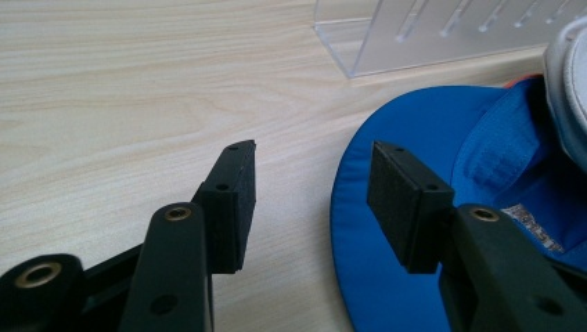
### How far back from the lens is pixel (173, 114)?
About 17.1 centimetres.

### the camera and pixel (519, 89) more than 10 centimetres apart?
Yes.

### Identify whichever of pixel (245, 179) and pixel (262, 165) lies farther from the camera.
Pixel (262, 165).

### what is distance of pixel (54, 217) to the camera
About 13.0 centimetres.

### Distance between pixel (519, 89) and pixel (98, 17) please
About 27.7 centimetres.

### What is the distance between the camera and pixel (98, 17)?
About 20.4 centimetres.

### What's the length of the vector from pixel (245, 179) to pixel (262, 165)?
About 6.7 centimetres.

